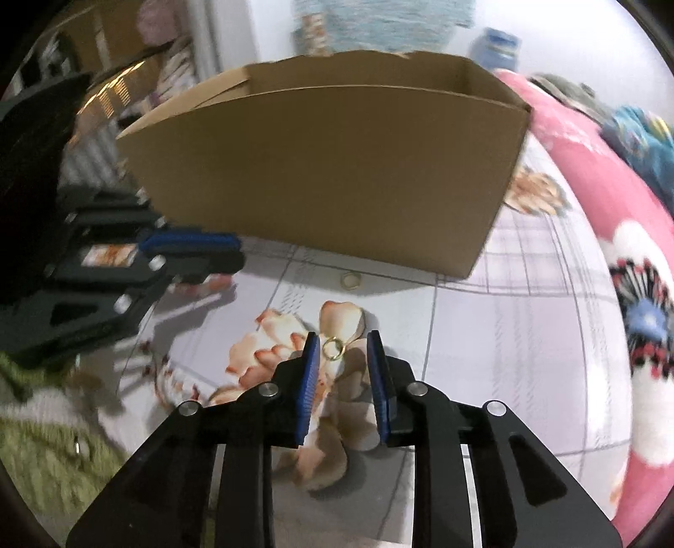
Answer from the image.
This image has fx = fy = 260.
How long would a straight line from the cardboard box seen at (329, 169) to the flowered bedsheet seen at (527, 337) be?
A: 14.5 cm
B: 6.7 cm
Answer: A
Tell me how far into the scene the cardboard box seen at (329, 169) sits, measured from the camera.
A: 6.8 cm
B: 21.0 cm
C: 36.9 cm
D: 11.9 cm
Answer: D
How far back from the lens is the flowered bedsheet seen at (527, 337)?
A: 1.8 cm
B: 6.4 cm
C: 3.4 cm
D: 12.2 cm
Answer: D
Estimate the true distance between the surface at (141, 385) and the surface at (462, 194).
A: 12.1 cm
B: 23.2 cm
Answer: B
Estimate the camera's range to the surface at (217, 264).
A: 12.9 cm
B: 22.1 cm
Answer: A
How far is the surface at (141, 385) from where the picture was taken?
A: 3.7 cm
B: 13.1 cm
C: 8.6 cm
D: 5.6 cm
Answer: B
